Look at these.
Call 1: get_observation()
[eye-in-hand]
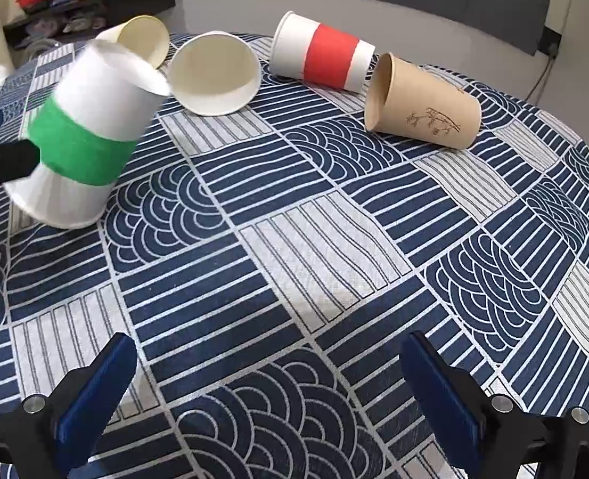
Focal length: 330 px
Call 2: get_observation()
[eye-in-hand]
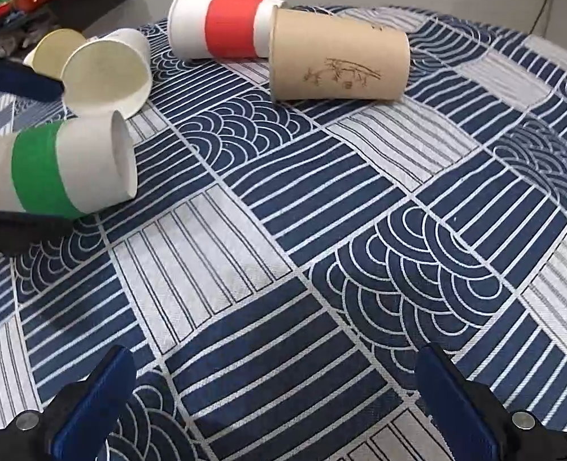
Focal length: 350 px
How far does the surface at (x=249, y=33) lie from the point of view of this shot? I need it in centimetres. 24.6 centimeters.
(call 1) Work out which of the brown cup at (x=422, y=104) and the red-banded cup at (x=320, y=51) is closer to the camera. The brown cup.
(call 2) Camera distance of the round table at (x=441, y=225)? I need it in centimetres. 16.2 centimeters.
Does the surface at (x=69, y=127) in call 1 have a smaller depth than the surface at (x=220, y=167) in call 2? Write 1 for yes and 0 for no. 1
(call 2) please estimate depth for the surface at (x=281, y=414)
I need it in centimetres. 12.0 centimeters.
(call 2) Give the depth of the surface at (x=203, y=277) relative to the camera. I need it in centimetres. 16.0 centimeters.
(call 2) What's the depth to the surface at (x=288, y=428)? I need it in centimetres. 11.7 centimeters.
